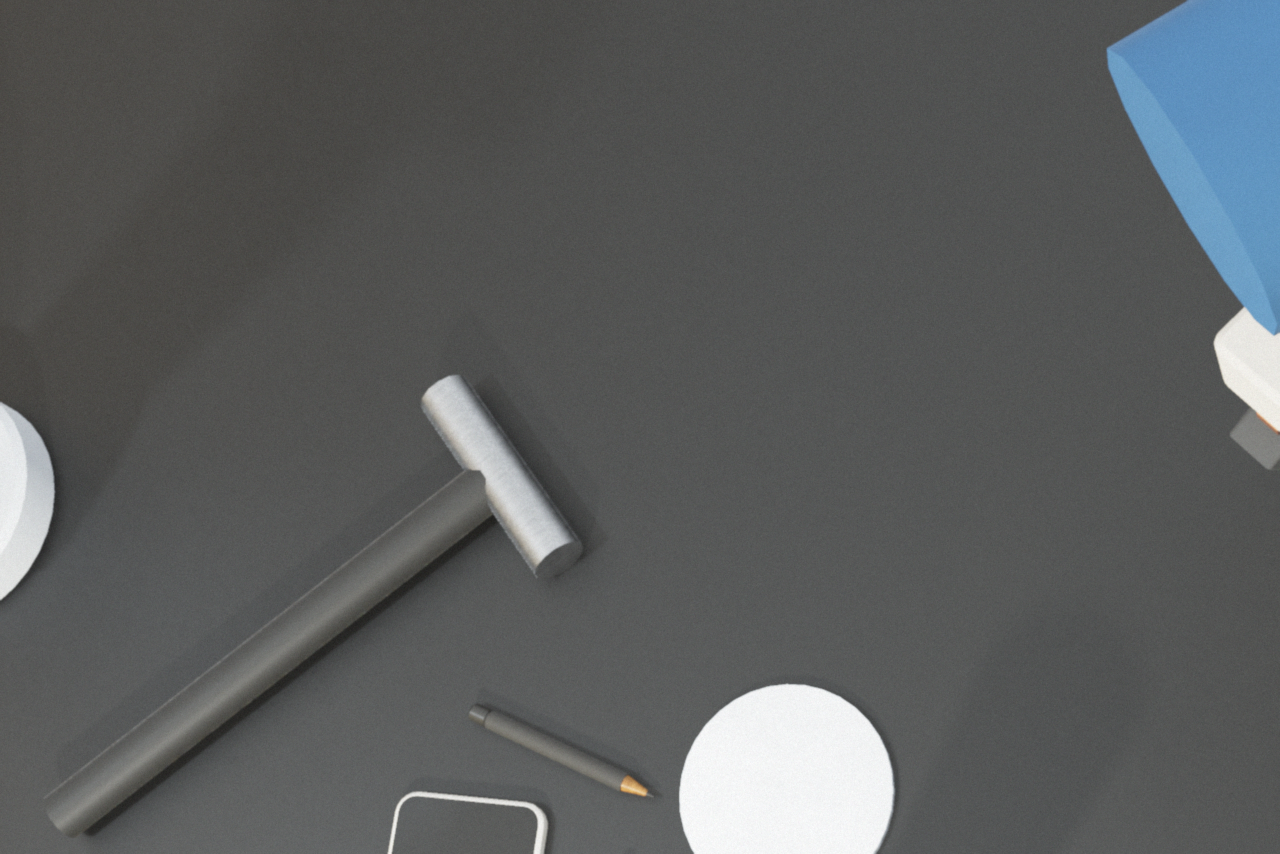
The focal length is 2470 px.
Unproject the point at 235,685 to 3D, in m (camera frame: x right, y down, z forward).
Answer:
(-0.196, 0.125, 1.197)

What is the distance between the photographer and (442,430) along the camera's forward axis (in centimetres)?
120.8

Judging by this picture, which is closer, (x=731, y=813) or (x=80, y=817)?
(x=731, y=813)

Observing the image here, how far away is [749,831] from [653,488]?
17.4 cm

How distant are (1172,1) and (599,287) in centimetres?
30.9

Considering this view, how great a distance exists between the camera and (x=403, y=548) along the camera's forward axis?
3.907 ft

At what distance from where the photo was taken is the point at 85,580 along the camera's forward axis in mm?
1270

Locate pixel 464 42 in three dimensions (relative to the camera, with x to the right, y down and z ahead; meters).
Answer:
(-0.092, -0.202, 1.303)

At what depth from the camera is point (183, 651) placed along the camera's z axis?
4.064 ft

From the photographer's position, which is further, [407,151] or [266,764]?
[407,151]

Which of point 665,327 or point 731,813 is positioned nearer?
point 731,813

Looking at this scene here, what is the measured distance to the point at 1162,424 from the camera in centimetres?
111.9

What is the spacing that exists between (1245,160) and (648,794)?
0.54 m

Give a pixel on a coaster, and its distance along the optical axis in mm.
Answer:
(787, 777), 1117 mm

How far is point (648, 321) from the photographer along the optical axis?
121.6cm

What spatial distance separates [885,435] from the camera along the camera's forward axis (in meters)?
1.16

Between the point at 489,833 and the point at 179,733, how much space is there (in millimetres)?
166

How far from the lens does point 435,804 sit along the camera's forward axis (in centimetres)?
116.1
